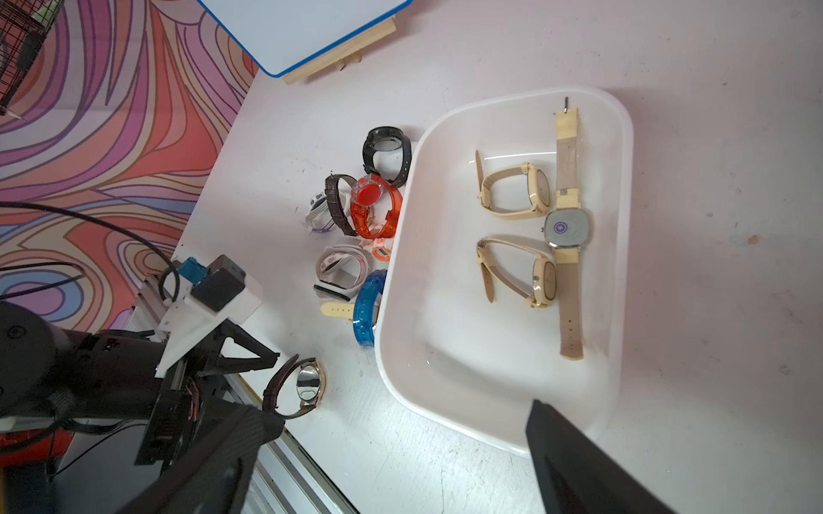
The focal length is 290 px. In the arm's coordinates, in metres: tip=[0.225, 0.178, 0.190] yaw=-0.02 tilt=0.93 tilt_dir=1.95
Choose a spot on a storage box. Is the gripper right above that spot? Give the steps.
Storage box: pixel (445, 356)
Spot straight below the gripper: (497, 395)
Offset right in the picture ~ -0.046 m
Offset up in the picture ~ 0.030 m
Picture right, in the arm's axes = (cos(yaw), sin(yaw)) = (cos(-0.02), sin(-0.02)) = (1.000, -0.020)
Picture up, in the arm's axes = (-sin(yaw), cos(yaw)) = (0.020, 1.000)
Move = offset right * picture right + offset up * picture up = -0.046 * (1.000, -0.020) + 0.030 * (0.020, 1.000) = (-0.045, 0.031) m
Goal = tip + move = (0.225, 0.178) + (-0.045, 0.031) = (0.180, 0.209) m
Length of the move = sqrt((-0.045)**2 + 0.031**2) = 0.055 m
Lined up (within 0.02 m)? 0.055 >= 0.02, so no
